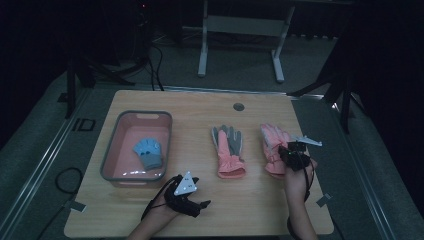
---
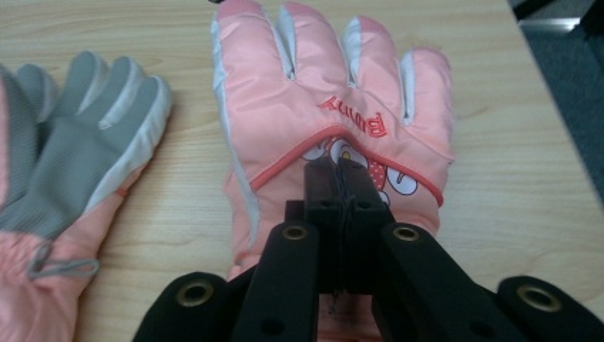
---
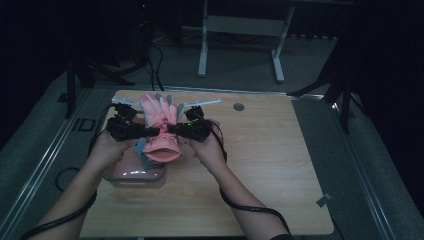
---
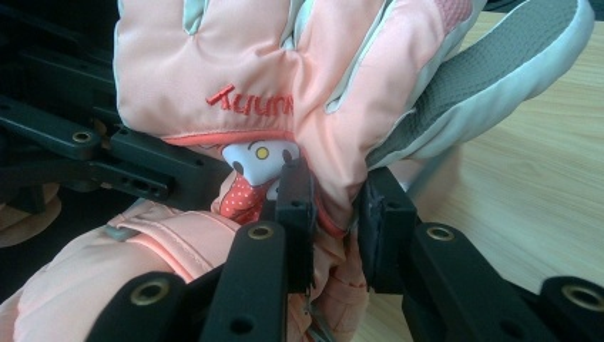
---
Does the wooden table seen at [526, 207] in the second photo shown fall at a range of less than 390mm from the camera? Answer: Yes.
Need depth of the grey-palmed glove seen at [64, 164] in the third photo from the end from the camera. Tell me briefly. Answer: I'd estimate 172mm.
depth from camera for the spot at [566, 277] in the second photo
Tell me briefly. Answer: Estimated at 149mm.
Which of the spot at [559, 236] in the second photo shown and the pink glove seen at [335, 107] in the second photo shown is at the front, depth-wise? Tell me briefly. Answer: The pink glove seen at [335, 107] in the second photo shown.
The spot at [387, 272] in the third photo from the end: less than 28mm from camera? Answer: No.
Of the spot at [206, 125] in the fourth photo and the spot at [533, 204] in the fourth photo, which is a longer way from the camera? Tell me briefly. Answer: The spot at [533, 204] in the fourth photo is the more distant one.
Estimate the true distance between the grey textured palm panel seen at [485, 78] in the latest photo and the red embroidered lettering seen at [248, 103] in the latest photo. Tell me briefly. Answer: My estimate is 63mm.
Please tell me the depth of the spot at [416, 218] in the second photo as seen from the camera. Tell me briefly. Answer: 121mm.
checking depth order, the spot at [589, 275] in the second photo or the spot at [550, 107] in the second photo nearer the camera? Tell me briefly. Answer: The spot at [589, 275] in the second photo, it seems.
